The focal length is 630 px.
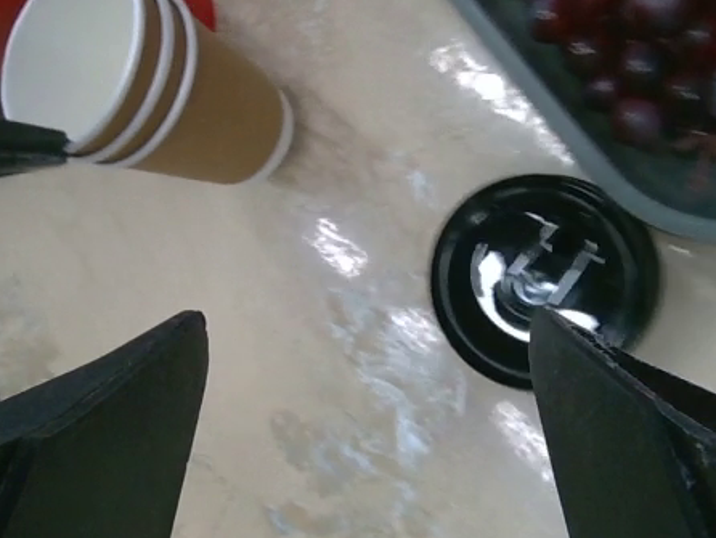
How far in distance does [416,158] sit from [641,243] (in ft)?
0.437

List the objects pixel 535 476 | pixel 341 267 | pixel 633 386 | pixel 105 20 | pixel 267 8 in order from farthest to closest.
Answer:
pixel 267 8
pixel 341 267
pixel 535 476
pixel 105 20
pixel 633 386

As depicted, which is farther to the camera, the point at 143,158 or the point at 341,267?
the point at 341,267

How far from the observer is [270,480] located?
14.97 inches

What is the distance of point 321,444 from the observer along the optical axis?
364 mm

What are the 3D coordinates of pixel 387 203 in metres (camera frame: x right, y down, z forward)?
(0.016, -0.036, 0.345)

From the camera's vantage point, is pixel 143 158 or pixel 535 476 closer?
pixel 143 158

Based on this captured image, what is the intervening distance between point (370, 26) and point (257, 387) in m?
0.222

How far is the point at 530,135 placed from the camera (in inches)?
12.15

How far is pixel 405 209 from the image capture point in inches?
13.40

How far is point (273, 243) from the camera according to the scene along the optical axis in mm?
381

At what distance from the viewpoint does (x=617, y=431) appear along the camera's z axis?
3.76 inches

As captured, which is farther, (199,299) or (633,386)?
(199,299)

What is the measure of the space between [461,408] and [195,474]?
0.187 meters

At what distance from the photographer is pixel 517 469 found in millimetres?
310

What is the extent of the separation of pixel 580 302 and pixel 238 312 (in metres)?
0.218

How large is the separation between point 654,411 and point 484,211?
18.4cm

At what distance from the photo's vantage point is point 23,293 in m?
0.494

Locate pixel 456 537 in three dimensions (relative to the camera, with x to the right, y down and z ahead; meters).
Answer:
(0.051, 0.137, 0.325)

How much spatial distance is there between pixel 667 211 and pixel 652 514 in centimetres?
16.3

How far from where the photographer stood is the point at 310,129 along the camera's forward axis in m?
0.370

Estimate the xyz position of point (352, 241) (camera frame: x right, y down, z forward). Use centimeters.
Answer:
(-0.3, -1.5, 35.6)

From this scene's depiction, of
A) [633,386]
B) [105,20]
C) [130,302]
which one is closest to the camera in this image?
[633,386]
